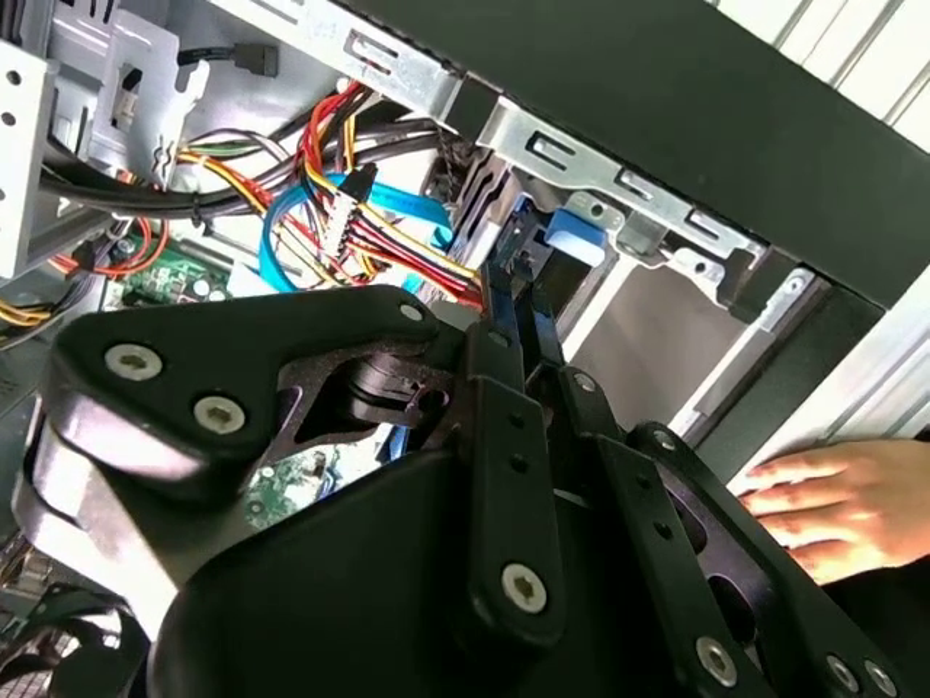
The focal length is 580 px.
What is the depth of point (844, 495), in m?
0.380
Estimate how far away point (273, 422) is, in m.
0.074
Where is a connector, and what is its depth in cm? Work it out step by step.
Position in the image: (256, 58)
Edges: (233, 61), (278, 61)
Size in the image = 278 - 233 = 45 px
True size ≈ 2.1 cm
Distance = focal length * true size / size in the image = 580 * 2.1 / 45 = 27.1 cm
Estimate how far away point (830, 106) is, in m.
0.132
